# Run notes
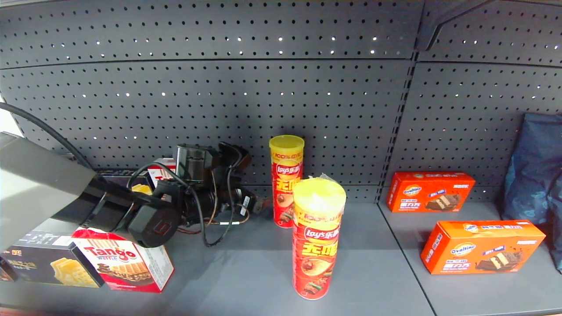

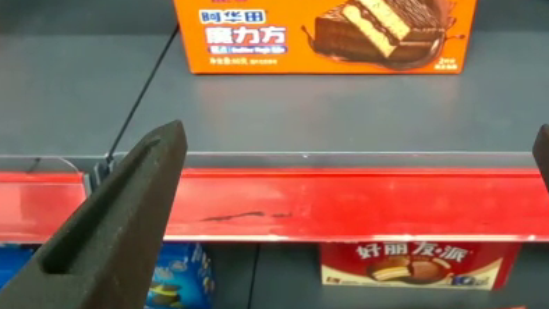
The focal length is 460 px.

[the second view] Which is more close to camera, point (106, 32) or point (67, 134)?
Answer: Point (67, 134).
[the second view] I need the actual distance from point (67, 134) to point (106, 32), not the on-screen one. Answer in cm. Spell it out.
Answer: Twelve centimetres.
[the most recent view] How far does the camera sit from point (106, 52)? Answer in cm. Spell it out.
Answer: Thirty-four centimetres.
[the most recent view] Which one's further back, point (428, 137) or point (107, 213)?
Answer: Point (428, 137).
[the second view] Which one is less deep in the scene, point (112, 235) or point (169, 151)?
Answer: Point (112, 235).
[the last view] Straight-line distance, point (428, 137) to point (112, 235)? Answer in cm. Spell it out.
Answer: Nineteen centimetres.
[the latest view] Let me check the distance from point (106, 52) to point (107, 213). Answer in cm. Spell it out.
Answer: Twenty-seven centimetres.
